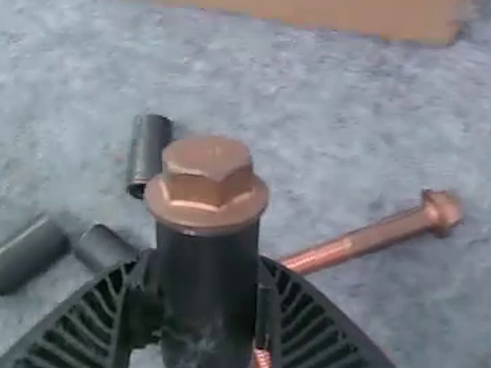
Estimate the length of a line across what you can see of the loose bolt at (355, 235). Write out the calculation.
True size ≈ 7.0 cm
Edges: (288, 255), (459, 205)
Size in pixels = √((459 - 288)² + (255 - 205)²) = 178 px
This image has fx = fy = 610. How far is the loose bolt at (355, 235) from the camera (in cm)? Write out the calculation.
Depth = focal length · true size / size in pixels = 610 · 7.0 / 178 = 24.0 cm
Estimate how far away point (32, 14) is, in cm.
32.4
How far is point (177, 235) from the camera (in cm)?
10.8
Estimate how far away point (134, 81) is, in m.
0.30
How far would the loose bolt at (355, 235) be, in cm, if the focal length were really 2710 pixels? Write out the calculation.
Depth = focal length · true size / size in pixels = 2710 · 7.0 / 178 = 106.6 cm
